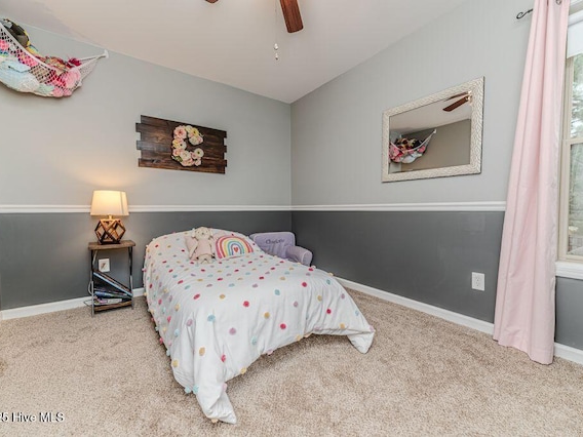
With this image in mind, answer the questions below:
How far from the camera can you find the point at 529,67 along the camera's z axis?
156cm

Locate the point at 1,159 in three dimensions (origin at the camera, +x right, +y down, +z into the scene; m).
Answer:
(-2.33, -0.47, 2.16)

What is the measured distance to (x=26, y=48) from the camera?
208cm

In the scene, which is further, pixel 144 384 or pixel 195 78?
pixel 195 78

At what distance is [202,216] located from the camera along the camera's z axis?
3.09 m

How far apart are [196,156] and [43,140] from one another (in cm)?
125

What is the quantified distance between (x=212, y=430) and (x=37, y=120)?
2769 millimetres

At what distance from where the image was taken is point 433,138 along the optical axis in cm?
214

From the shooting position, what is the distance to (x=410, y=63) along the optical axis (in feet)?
7.48

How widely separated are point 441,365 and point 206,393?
129cm

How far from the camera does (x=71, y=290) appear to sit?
2.45 meters

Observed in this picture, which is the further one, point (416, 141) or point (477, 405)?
point (416, 141)

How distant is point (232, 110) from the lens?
3267 millimetres

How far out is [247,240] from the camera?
2.58m

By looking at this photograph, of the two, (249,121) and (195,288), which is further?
(249,121)

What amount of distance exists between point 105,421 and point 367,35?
3099 millimetres

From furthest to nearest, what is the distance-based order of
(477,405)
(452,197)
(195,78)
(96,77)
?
(195,78)
(96,77)
(452,197)
(477,405)

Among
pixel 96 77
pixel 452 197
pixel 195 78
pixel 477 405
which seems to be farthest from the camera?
pixel 195 78

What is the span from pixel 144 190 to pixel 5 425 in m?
2.01

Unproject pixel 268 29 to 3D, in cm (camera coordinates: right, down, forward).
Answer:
(-19, -159, 220)

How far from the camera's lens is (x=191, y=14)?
205cm

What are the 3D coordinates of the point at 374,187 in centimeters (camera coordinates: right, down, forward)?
(85, -32, 266)

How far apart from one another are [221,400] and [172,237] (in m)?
1.78
